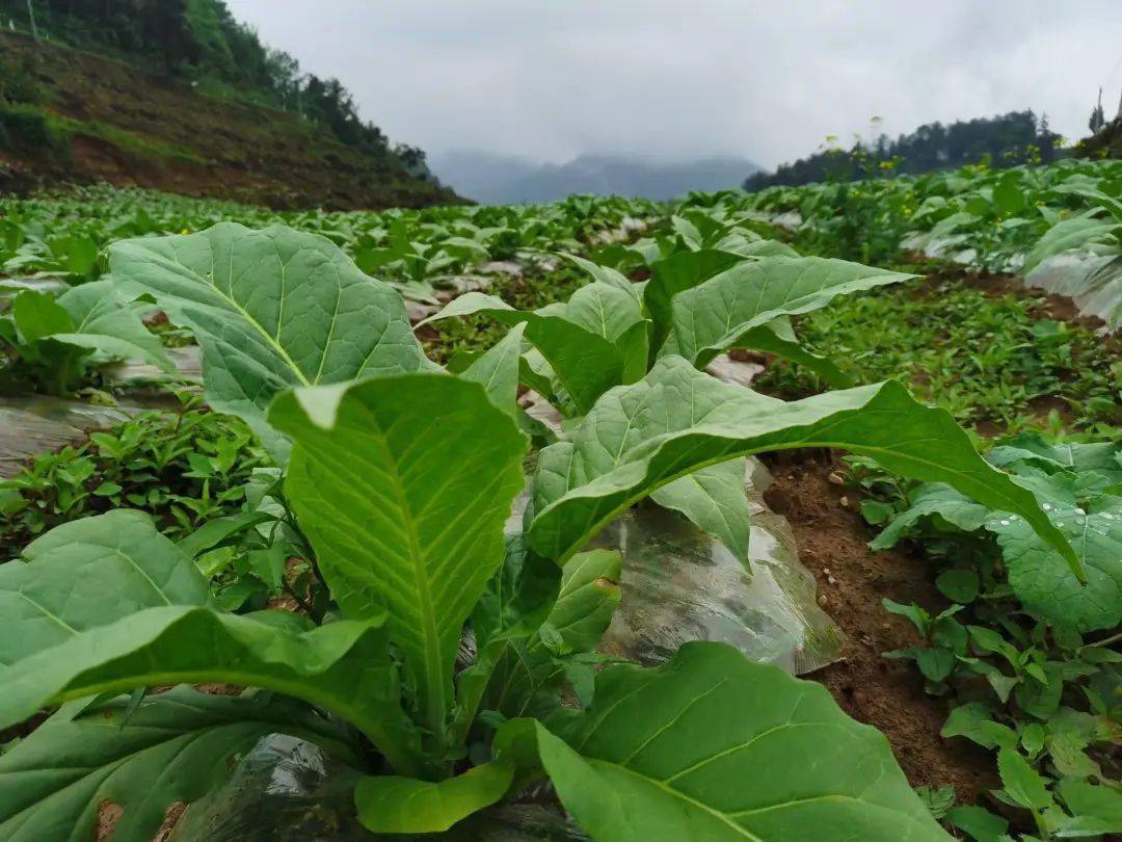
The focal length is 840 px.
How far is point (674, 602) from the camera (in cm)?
71.4
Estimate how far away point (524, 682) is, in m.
0.566
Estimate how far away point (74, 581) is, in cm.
45.1
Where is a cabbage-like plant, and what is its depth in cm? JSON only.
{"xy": [675, 312], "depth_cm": 89.9}
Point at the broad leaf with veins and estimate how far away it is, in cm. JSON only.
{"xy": [745, 424], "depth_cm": 46.4}
